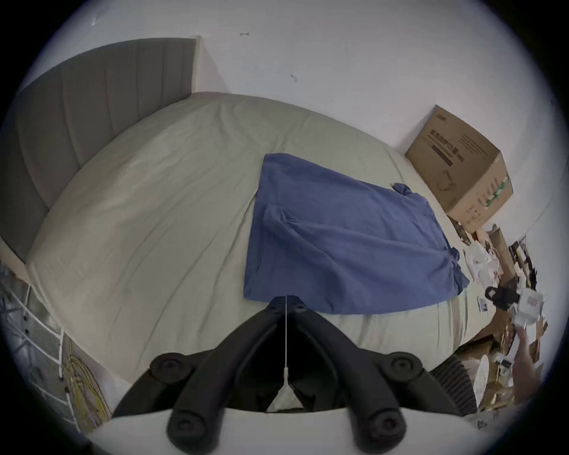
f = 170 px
In camera coordinates, the spot at (326, 229) has a depth of 28 centimetres.
The estimated depth of the spot at (289, 285) from the camera is 22 centimetres.
The segment joining the spot at (146, 204) and the spot at (178, 221) has a length of 8 centimetres.
Between the spot at (208, 346) and the spot at (386, 132), the lens is nearest to the spot at (208, 346).
